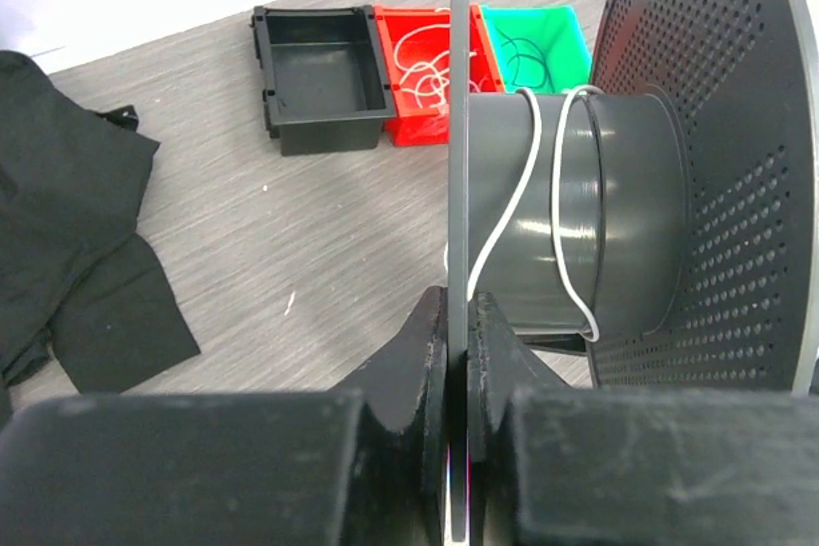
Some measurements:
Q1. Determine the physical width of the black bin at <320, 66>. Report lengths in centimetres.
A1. Maybe 12.1 cm.

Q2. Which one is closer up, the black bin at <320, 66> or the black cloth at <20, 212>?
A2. It looks like the black cloth is nearer.

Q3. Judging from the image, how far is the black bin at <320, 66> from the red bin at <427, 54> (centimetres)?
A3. The distance is about 12.8 cm.

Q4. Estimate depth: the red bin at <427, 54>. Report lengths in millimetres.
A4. 698 mm, roughly.

